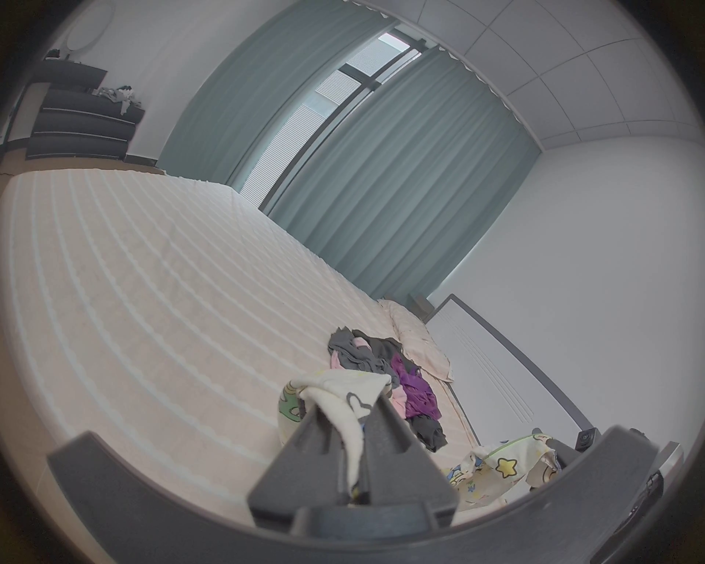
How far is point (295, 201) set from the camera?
1566 millimetres

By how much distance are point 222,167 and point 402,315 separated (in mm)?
2062

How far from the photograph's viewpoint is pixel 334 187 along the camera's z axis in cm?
152.1

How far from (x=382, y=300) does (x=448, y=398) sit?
875mm

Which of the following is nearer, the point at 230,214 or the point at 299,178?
the point at 230,214

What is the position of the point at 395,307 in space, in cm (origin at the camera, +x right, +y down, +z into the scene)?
(32.8, 19.1, 140.8)

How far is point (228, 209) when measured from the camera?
902 millimetres

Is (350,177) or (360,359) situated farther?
(350,177)

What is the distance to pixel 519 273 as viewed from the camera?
1.036 m

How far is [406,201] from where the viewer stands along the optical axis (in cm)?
155.5

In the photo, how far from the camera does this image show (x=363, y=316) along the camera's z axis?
1025mm

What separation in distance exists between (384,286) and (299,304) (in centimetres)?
124.7

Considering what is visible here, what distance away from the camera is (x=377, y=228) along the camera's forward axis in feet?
5.362

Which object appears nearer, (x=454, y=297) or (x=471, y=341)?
(x=471, y=341)

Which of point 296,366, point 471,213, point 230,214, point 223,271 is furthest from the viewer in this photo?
point 471,213

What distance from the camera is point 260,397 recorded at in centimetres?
31.0

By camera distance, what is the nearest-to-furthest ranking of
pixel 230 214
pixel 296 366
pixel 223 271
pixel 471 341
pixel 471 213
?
pixel 296 366, pixel 223 271, pixel 230 214, pixel 471 341, pixel 471 213

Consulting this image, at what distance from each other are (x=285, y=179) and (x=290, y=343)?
1584mm

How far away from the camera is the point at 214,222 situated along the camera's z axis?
2.278ft

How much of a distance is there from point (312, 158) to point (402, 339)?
158.6cm

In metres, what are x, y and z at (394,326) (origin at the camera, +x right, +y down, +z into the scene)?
(0.276, 0.292, 1.195)

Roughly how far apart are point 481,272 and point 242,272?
1.646 metres

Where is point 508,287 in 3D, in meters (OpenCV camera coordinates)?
(1.064, 0.038, 1.064)
